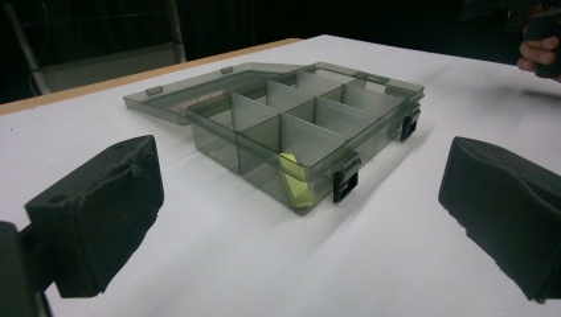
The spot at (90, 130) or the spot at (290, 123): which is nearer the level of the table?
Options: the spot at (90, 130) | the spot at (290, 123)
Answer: the spot at (90, 130)
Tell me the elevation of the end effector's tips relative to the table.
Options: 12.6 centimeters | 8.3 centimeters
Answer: 8.3 centimeters
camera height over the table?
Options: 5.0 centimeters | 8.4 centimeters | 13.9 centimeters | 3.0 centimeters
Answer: 13.9 centimeters
